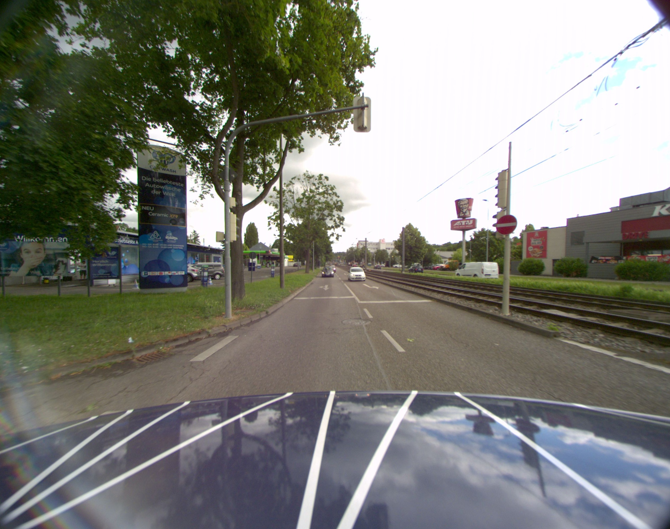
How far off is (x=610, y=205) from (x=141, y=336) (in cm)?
4780

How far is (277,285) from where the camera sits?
1809 centimetres

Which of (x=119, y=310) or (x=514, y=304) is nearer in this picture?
(x=119, y=310)

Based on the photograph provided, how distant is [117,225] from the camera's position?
7.39 meters

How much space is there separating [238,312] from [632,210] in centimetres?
4094

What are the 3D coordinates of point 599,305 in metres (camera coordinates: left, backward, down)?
(-9.52, -8.78, 1.47)

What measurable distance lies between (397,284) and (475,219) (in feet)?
127

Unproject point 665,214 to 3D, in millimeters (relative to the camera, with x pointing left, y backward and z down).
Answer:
(-33071, -24713, -4973)

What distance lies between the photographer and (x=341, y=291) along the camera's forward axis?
599 inches

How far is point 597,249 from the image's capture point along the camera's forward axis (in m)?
29.9

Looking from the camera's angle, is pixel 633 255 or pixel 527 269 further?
pixel 527 269

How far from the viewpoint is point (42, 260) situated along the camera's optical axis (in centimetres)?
1050

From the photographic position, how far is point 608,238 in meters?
24.8

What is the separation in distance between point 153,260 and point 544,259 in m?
46.3

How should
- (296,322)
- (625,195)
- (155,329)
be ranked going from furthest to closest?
(625,195), (296,322), (155,329)

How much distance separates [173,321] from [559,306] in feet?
40.0

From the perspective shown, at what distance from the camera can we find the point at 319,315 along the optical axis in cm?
856

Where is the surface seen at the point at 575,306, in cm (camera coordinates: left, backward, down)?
(-873, -886, 153)

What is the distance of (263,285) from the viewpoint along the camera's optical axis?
17.6 meters

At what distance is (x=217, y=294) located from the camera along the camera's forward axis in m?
12.4

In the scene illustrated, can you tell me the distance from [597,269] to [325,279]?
33.2 metres

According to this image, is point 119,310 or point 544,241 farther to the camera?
point 544,241

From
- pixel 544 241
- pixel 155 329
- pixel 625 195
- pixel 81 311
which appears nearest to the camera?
pixel 155 329
